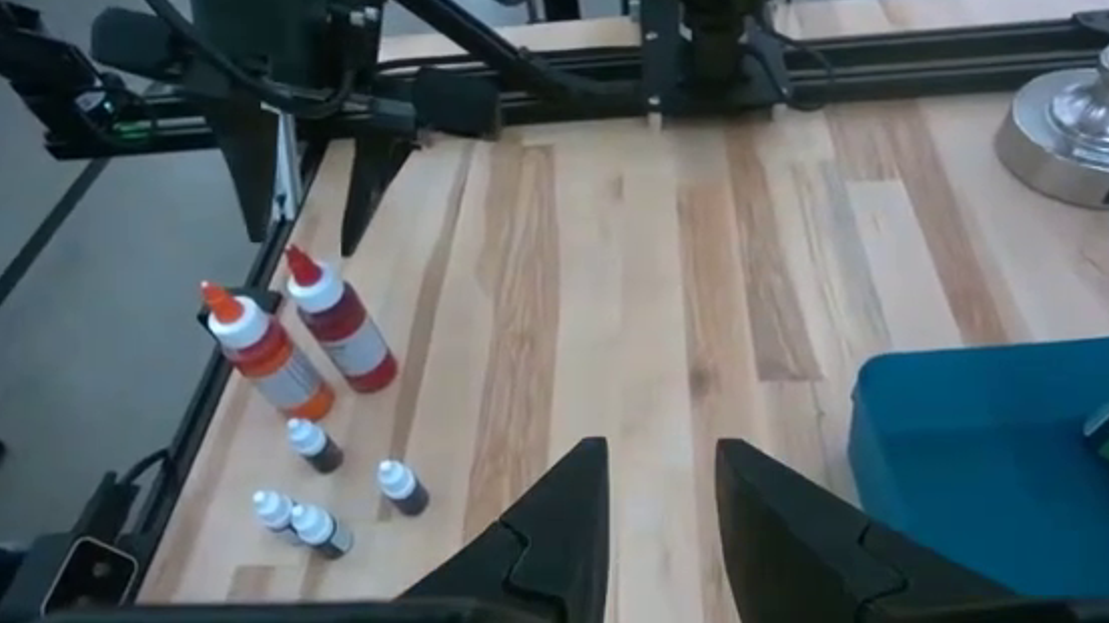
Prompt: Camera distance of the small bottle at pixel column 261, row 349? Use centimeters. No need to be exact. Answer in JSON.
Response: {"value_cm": 37}

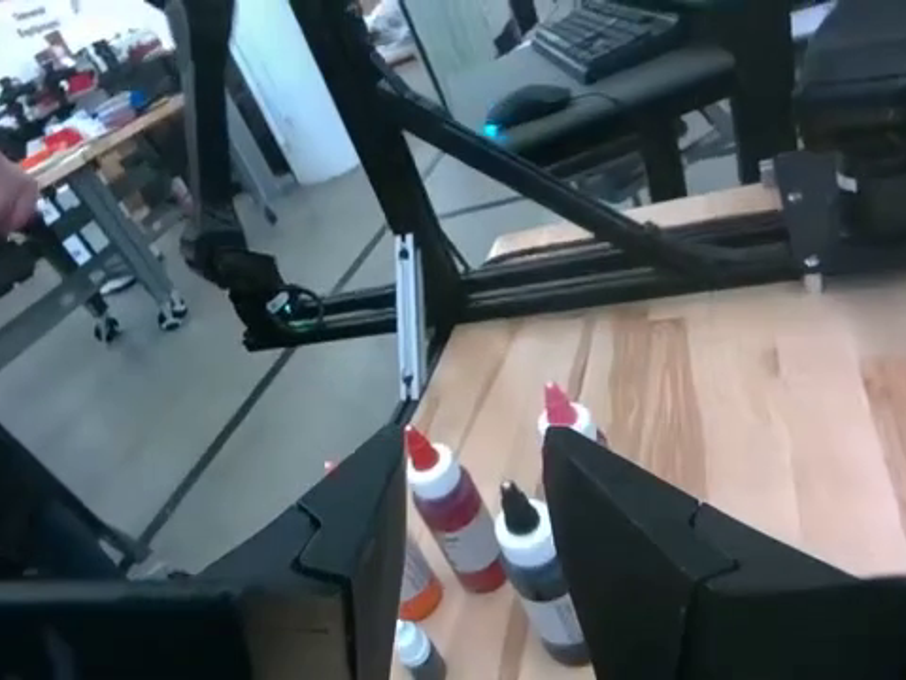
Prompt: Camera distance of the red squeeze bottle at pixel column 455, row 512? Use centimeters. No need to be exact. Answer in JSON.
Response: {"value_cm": 33}

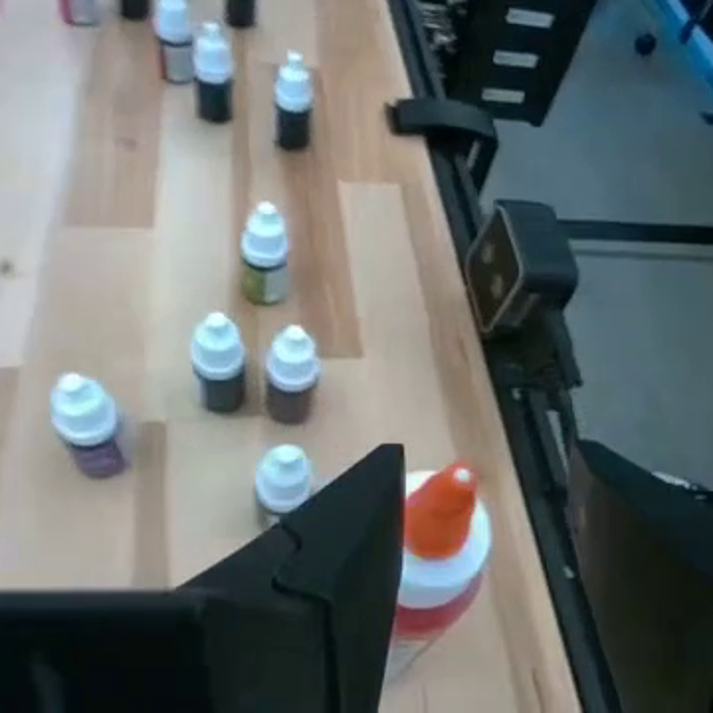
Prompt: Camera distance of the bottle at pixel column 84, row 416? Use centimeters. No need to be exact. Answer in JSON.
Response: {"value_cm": 19}

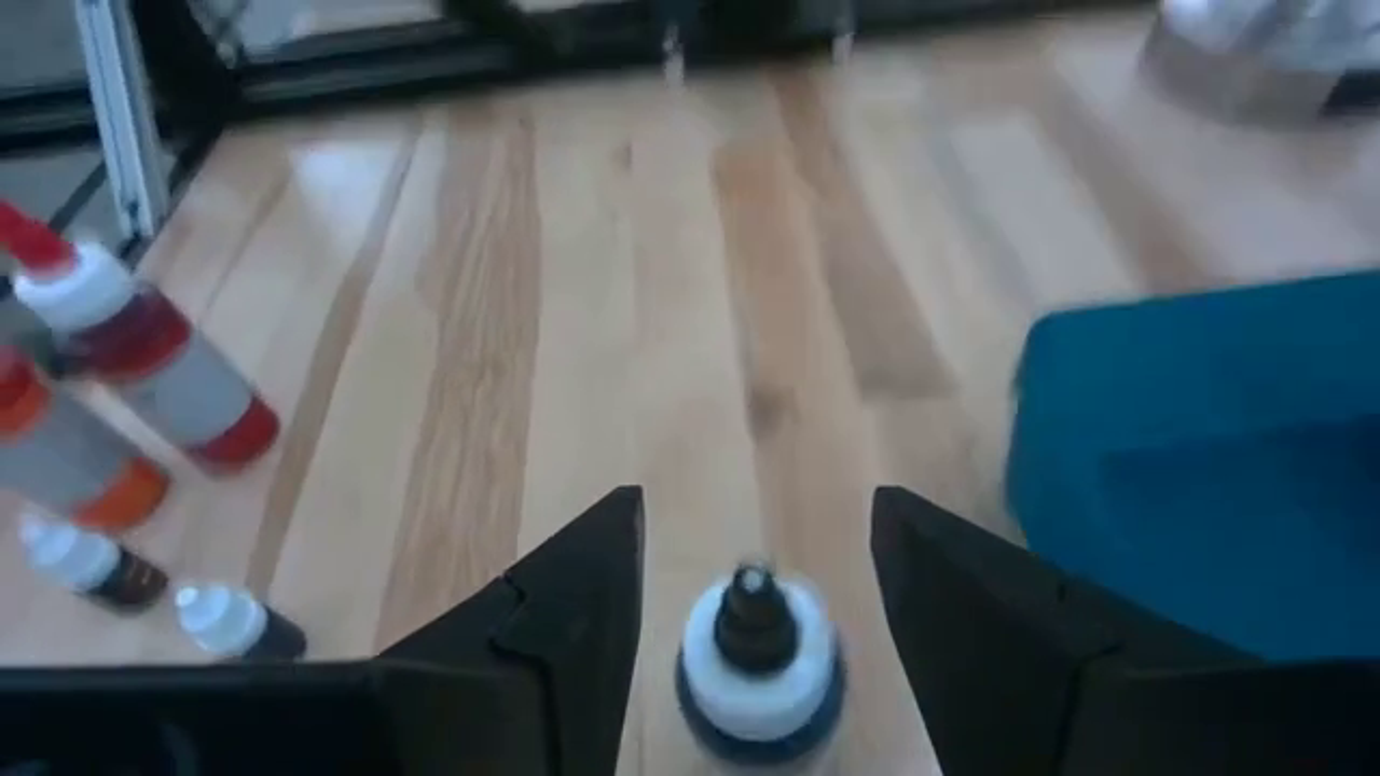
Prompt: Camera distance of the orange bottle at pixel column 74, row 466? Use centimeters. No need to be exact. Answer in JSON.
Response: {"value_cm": 25}

